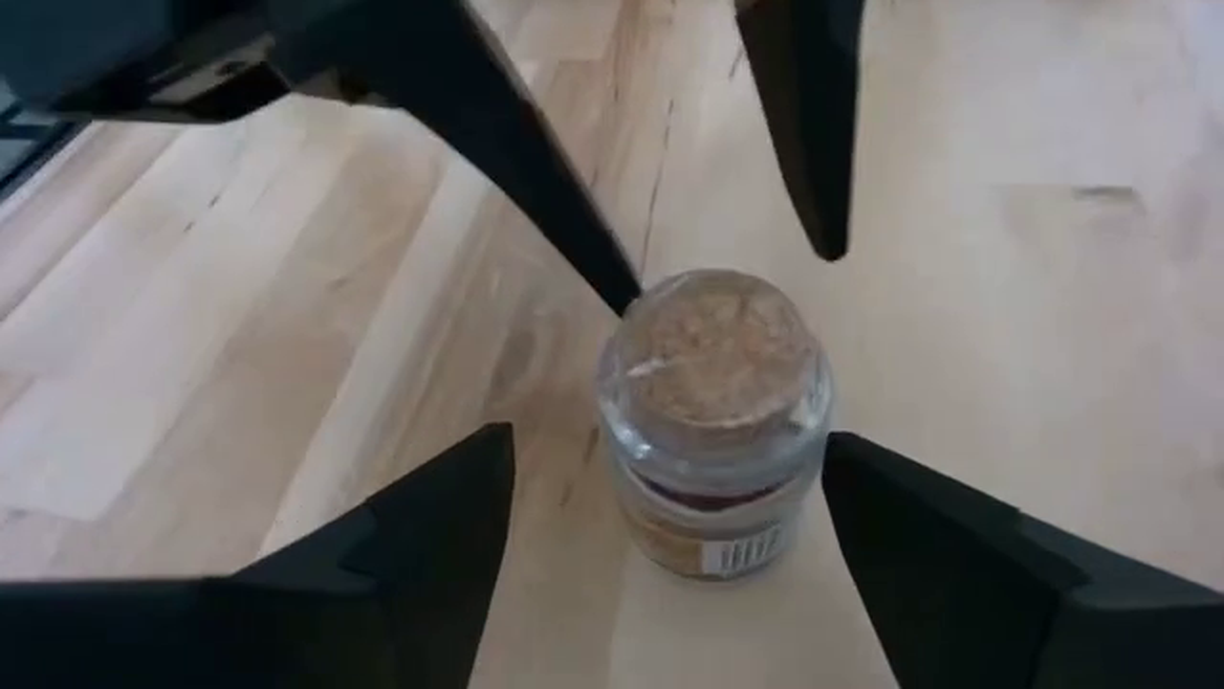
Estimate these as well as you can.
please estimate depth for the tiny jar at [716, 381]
Depth: 9.4 cm.

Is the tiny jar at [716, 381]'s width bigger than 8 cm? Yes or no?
no

